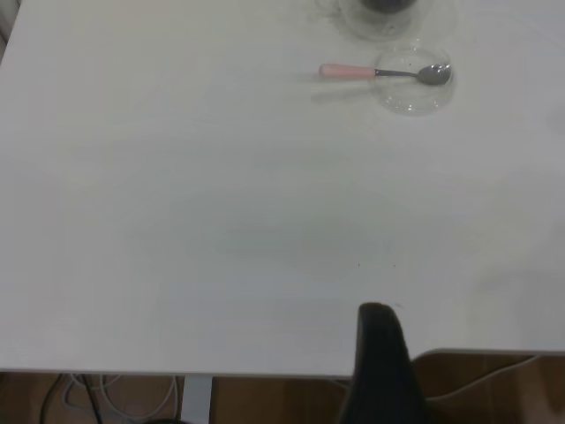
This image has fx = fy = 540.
### Check whether the distance from the camera to the spoon located at (x=353, y=71) is below 80 centimetres. Reply YES or NO.
YES.

### Depth reading at pixel (x=118, y=249)? No need to be exact. Say it as you would aloud.
Forty-nine centimetres.

### Pixel (x=425, y=270) and pixel (x=33, y=281): distance? No need to be exact. Say it as you would aloud.
Thirty-five centimetres.

### Looking at this photo, what's the depth of pixel (x=425, y=270)? No need to be exact. Say it as you would aloud.
Forty-nine centimetres.

### Depth estimate for pixel (x=33, y=281), please. No need to be exact. Say it as you would aloud.
Forty-eight centimetres.

### Is it more than 100 centimetres from the camera to pixel (x=171, y=156)? Reply YES or NO.
NO.

